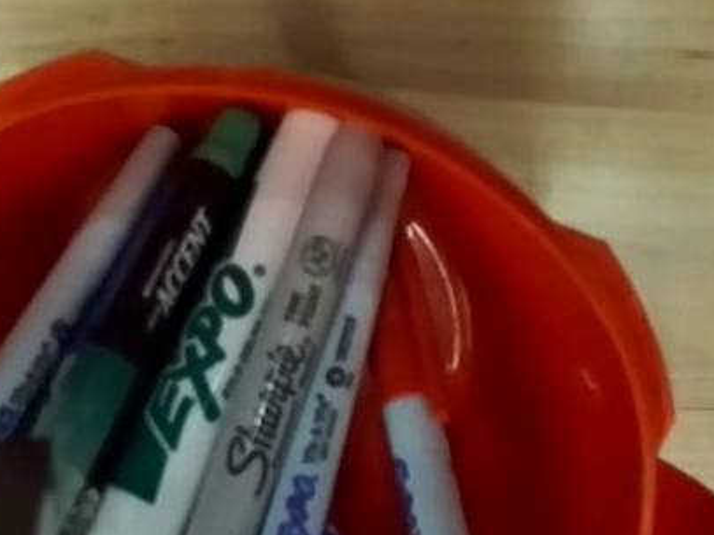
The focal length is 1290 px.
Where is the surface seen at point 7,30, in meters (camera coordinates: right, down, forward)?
(-0.072, -0.049, 0.260)

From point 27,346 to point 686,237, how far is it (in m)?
0.133

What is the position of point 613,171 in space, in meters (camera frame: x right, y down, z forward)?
(0.049, -0.019, 0.266)

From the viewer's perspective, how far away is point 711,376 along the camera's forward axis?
0.909ft

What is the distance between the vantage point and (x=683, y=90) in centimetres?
26.1

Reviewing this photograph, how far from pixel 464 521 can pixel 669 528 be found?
0.110 ft

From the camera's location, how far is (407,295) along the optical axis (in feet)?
0.790

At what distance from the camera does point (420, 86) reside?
262 mm

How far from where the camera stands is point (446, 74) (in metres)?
0.261

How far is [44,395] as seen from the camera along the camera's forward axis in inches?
8.73

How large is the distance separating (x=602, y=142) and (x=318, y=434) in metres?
0.087

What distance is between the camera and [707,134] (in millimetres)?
263

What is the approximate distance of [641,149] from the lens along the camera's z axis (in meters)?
0.264

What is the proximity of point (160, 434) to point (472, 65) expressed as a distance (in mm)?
97

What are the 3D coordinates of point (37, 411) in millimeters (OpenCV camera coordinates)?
(-56, 25, 220)

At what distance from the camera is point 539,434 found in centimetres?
22.6
